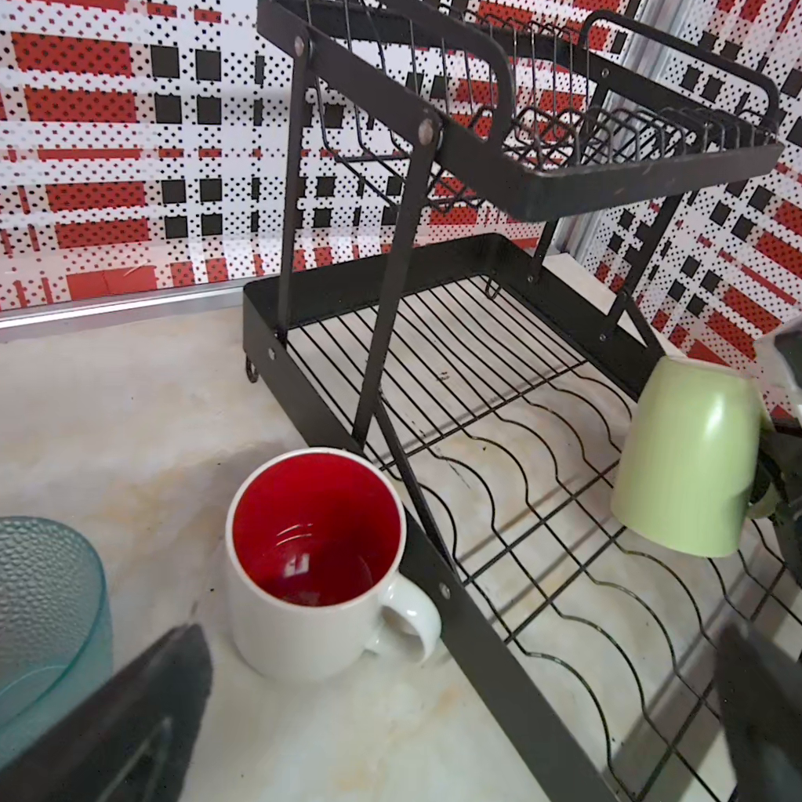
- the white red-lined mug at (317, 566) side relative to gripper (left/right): left
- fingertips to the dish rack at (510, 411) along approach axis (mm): 326
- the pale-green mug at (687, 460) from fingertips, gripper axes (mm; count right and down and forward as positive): [+138, +109, +195]
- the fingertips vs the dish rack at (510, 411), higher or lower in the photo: lower
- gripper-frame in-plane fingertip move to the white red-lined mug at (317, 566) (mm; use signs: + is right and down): [-82, +155]
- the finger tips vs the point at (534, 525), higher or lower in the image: lower
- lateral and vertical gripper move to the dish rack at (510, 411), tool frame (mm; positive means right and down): [+47, +160]
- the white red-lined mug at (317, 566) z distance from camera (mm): 308
